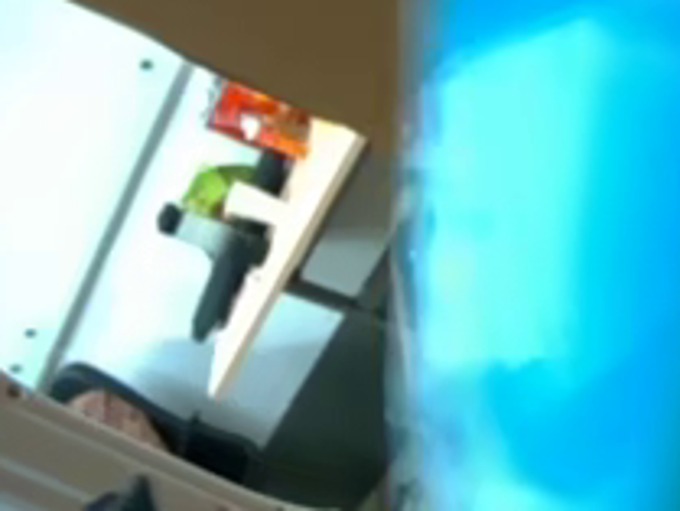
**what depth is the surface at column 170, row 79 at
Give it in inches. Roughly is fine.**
97 inches

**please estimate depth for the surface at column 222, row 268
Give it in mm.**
2349 millimeters

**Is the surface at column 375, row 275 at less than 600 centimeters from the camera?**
yes

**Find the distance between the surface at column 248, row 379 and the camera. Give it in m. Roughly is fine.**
2.85 meters

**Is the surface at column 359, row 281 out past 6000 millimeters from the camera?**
no

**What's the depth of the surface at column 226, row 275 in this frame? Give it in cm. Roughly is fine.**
235 centimeters

